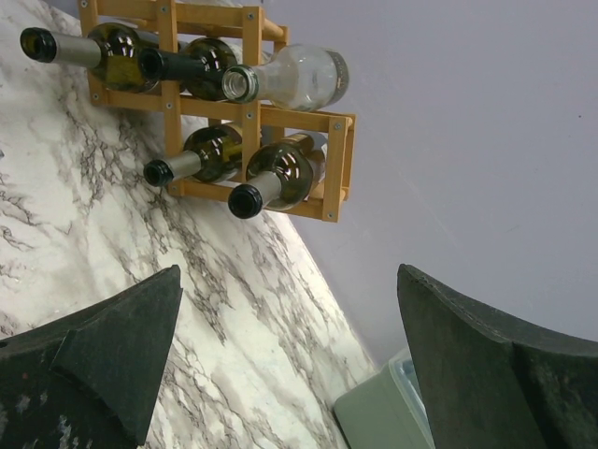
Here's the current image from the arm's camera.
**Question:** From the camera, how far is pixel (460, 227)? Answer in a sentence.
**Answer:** In this image, the depth of pixel (460, 227) is roughly 62.5 cm.

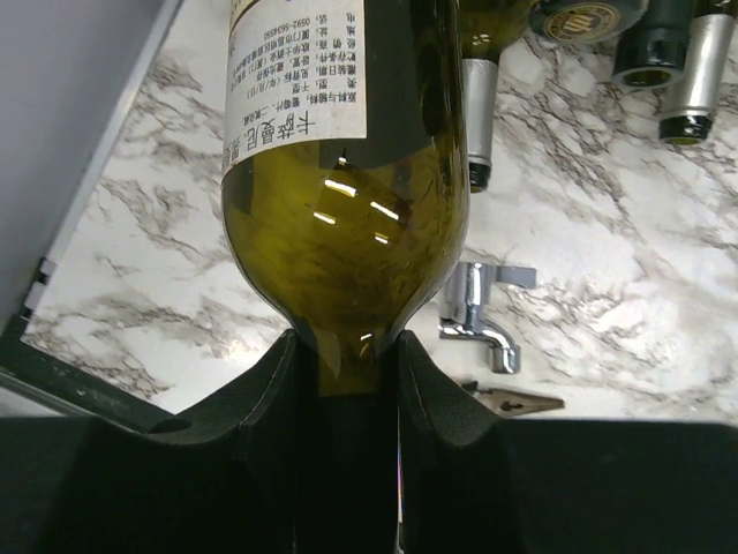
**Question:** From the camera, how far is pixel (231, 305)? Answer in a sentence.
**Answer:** In this image, the depth of pixel (231, 305) is roughly 33.7 cm.

